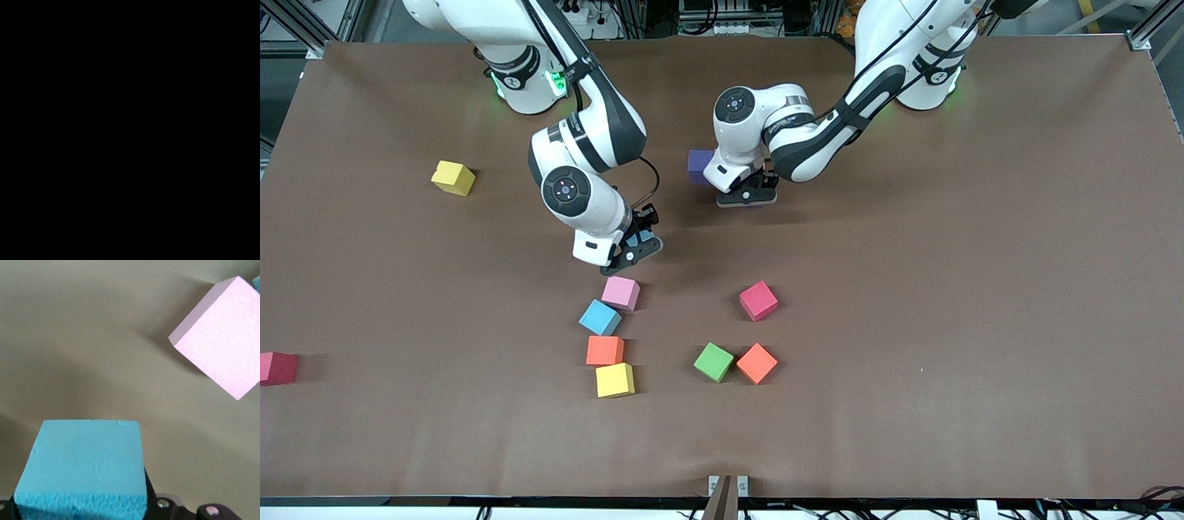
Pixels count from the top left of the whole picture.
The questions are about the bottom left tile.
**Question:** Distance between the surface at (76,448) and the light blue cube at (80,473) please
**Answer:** 1.9 centimeters.

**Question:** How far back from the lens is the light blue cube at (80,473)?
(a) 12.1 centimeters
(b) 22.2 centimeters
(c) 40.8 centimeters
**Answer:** (a) 12.1 centimeters

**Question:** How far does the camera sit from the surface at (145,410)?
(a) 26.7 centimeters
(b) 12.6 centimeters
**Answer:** (a) 26.7 centimeters

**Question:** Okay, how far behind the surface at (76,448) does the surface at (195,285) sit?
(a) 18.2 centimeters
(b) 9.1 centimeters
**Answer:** (b) 9.1 centimeters

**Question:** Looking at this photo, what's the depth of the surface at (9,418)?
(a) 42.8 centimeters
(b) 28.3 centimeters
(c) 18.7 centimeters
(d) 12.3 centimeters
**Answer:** (b) 28.3 centimeters

